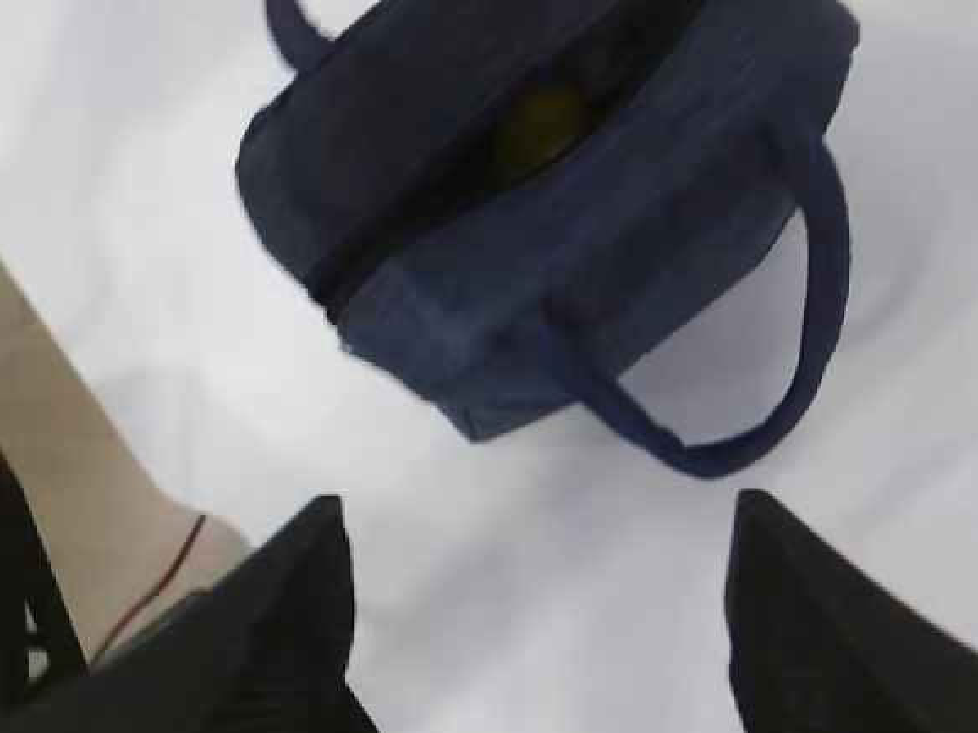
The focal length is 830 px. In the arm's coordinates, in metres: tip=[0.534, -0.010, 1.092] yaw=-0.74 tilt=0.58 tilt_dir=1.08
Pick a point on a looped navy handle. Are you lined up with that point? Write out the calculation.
Looped navy handle: pixel (806, 161)
Where the gripper would land: (619, 500)
Gap right in the image ≈ 0.071 m
Gap up in the image ≈ 0.115 m
Image right, in the arm's axes = (cos(yaw), sin(yaw)) = (cos(-0.74), sin(-0.74)) = (0.738, -0.674)
Image up, in the arm's axes = (-sin(yaw), cos(yaw)) = (0.674, 0.738)
Move = gap right × image right + gap up × image up = 0.071 × (0.738, -0.674) + 0.115 × (0.674, 0.738) = (0.130, 0.037) m
Goal = tip + move = (0.534, -0.010) + (0.130, 0.037) = (0.664, 0.027) m
Length of the move = √(0.130² + 0.037²) = 0.135 m
Lined up (within 0.02 m)? 0.135 ≥ 0.02, so no
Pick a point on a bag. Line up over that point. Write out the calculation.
Bag: pixel (479, 270)
Where the gripper would land: (619, 500)
Gap right in the image ≈ -0.036 m
Gap up in the image ≈ 0.078 m
Image right, in the arm's axes = (cos(yaw), sin(yaw)) = (cos(-0.74), sin(-0.74)) = (0.738, -0.674)
Image up, in the arm's axes = (-sin(yaw), cos(yaw)) = (0.674, 0.738)
Move = gap right × image right + gap up × image up = -0.036 × (0.738, -0.674) + 0.078 × (0.674, 0.738) = (0.026, 0.082) m
Goal = tip + move = (0.534, -0.010) + (0.026, 0.082) = (0.560, 0.072) m
Length of the move = √(0.026² + 0.082²) = 0.086 m
Lined up already (within 0.02 m)? 0.086 ≥ 0.02, so no
